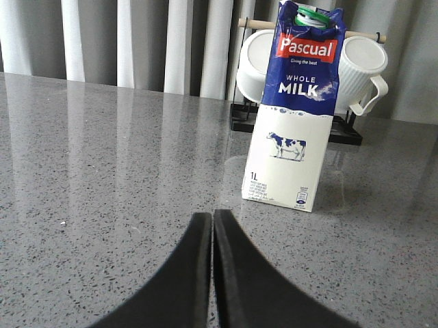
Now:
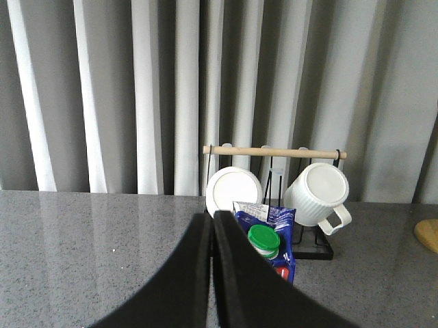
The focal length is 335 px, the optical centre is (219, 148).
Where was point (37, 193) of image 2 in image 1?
[65, 81]
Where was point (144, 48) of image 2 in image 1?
out of view
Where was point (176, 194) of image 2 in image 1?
[202, 96]
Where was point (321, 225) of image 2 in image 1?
[353, 107]
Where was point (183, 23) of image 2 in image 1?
out of view
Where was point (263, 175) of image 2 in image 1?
hidden
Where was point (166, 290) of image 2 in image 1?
on the gripper
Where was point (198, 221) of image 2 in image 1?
on the gripper
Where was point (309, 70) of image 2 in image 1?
out of view
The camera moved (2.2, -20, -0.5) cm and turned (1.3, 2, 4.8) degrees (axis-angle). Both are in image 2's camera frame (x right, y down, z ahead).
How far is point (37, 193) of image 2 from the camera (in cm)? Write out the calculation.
Same point in image 1: (65, 81)
Lens distortion: small
Without the rotation = (65, 81) rotated by (-1.3, -2, -4.8) degrees = (46, 102)
Parallax in y = 102 - 193 = -91 px
Pixels from centre = 102 - 148 = -46 px
Depth = (focal length × move down - pixels from centre × move ahead) / parallax = (335 × (-20) - (-46) × (-0.5)) / (-91) = (-6700 - 23) / (-91) = -6723 / (-91) = 73.9 cm
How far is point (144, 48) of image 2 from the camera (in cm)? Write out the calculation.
Same point in image 1: out of view, so can't triangulate
Depth ≈ 62.6 cm
